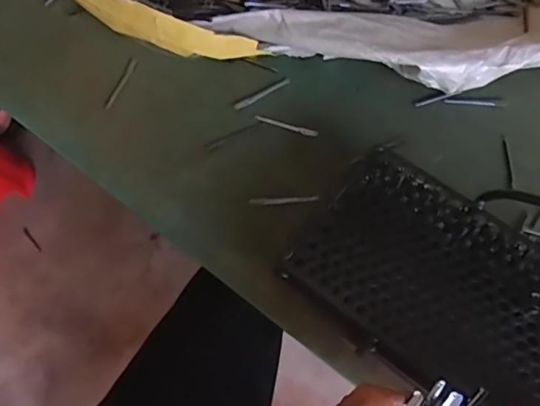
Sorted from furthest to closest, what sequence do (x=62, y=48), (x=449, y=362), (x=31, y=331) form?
(x=31, y=331) > (x=62, y=48) > (x=449, y=362)

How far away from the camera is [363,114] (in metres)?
0.506

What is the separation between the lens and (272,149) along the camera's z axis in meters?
0.507

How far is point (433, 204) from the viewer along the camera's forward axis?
1.302 ft

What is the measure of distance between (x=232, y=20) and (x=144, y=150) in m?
0.166

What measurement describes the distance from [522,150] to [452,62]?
0.117 meters

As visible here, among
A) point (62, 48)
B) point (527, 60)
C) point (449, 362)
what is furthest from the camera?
point (62, 48)

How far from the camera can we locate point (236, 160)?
0.506 meters

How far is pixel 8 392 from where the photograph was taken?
1007 millimetres

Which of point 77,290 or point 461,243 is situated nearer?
point 461,243

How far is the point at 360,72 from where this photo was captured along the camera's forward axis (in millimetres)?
519

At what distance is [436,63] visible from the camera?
46.8 centimetres

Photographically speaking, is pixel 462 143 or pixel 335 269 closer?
pixel 335 269

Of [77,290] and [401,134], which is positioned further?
[77,290]

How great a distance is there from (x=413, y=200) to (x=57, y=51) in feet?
1.412

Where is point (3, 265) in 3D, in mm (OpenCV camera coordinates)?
(-587, 138, 1082)

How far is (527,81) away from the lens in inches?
21.00

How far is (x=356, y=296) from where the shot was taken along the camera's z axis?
38.2 centimetres

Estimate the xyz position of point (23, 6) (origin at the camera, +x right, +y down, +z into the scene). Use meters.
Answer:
(-0.293, -0.233, 0.586)

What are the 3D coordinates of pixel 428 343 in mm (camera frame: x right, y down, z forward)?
(117, 104, 365)

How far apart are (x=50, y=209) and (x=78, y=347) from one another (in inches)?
12.38

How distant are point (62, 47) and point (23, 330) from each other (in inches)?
27.89

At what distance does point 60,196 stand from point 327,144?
0.825 metres
